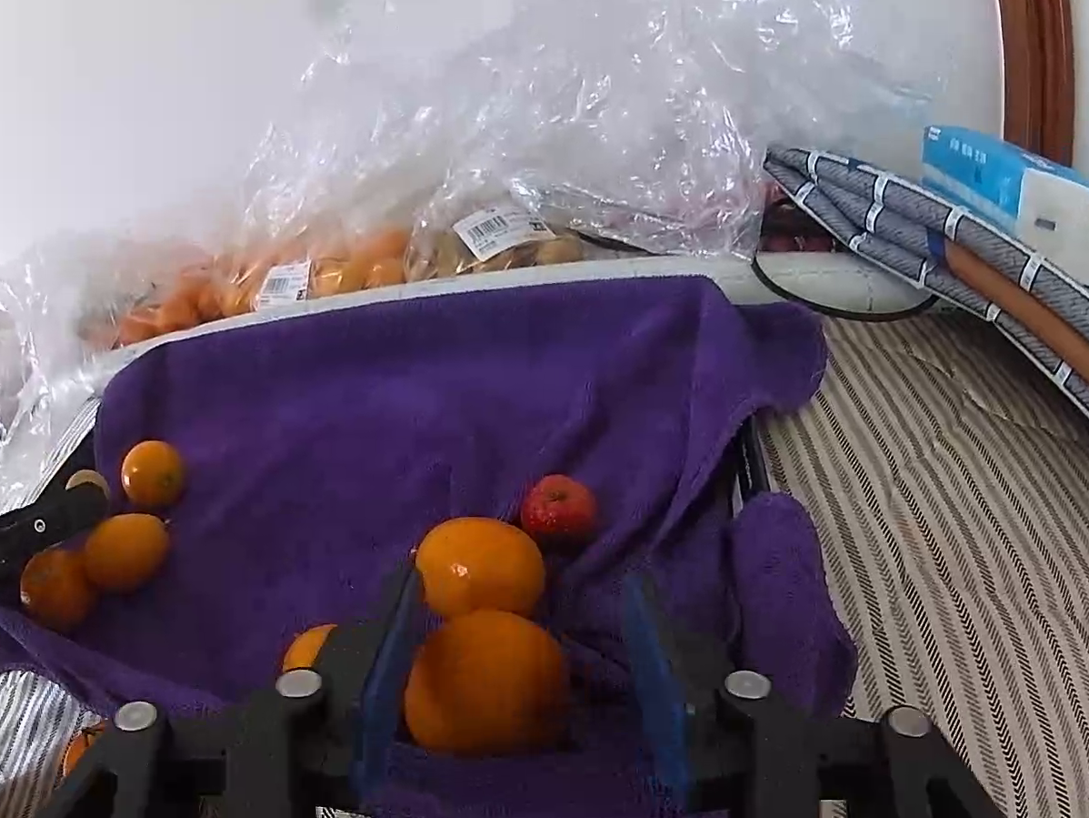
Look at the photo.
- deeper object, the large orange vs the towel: The towel
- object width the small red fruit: 2.4 cm
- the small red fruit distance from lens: 16.7 cm
